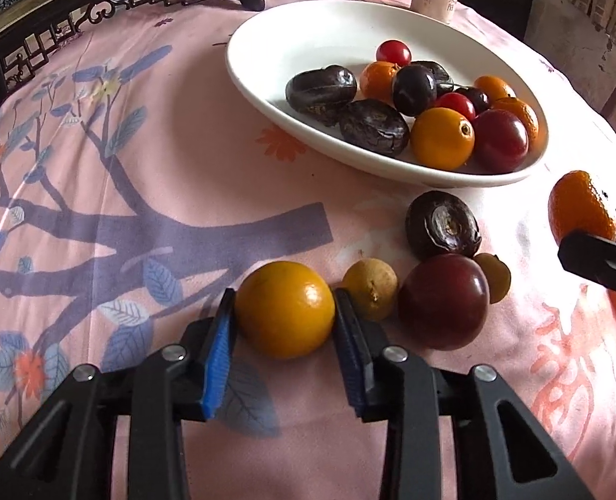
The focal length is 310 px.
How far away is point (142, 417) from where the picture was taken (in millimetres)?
53

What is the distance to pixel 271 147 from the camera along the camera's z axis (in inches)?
6.77

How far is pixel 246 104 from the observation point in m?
0.189

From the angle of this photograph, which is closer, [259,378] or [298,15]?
[259,378]

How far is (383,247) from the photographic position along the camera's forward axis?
0.147 metres

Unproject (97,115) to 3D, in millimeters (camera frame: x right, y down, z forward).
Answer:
(-165, -103, 182)

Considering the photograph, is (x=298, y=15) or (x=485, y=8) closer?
(x=298, y=15)

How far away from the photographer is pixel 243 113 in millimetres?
184

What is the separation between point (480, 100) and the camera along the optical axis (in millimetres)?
169

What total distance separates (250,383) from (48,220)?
6.20 inches

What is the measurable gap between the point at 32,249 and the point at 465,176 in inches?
9.58

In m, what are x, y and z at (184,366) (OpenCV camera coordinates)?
(-0.033, 0.033, 0.076)

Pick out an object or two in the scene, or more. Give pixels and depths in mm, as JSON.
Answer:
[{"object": "white bowl", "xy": [277, 35], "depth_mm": 213}, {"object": "small yellow fruit", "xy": [370, 289], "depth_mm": 118}, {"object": "dark wrinkled fruit", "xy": [442, 226], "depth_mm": 137}, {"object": "smooth orange fruit", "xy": [284, 310], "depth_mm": 99}, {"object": "dark red plum", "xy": [442, 300], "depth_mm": 106}]

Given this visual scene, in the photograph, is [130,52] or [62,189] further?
[130,52]

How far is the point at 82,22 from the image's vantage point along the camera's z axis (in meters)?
0.215

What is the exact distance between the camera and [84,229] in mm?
140

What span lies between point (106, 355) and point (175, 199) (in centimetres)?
8.9

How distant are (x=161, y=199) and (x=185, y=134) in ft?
0.165
